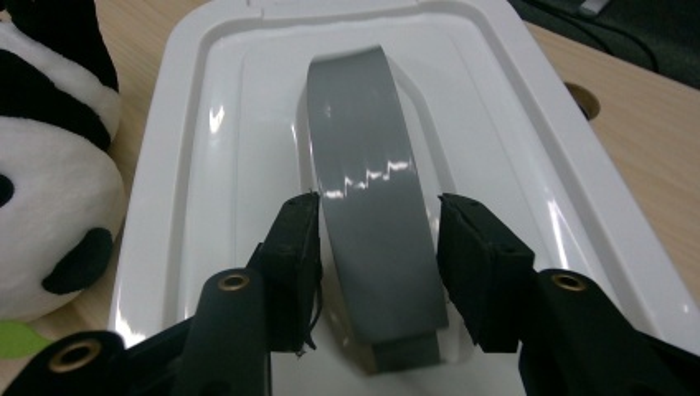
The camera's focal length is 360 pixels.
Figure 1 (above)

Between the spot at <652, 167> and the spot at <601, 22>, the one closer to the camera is the spot at <652, 167>.
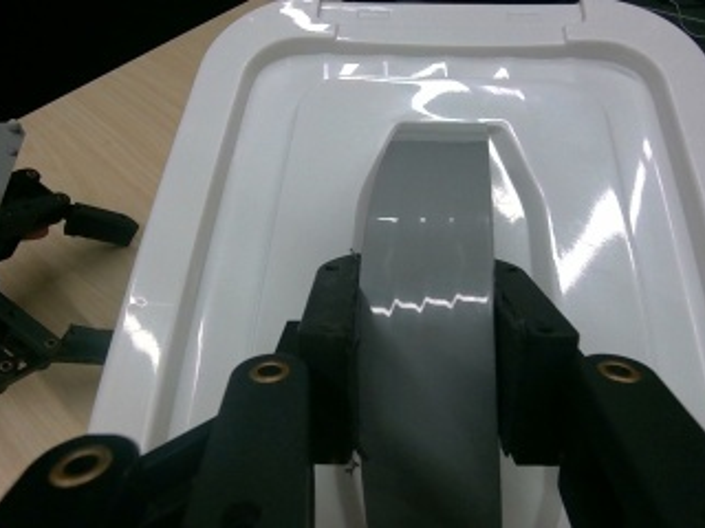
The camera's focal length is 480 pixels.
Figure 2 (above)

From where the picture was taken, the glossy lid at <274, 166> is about 6in away.
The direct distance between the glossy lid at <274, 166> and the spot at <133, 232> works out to 9in.
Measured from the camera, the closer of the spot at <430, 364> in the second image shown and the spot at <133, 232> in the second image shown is the spot at <430, 364> in the second image shown.
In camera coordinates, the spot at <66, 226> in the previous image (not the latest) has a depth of 7in.
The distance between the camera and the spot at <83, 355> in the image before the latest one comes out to 2in.
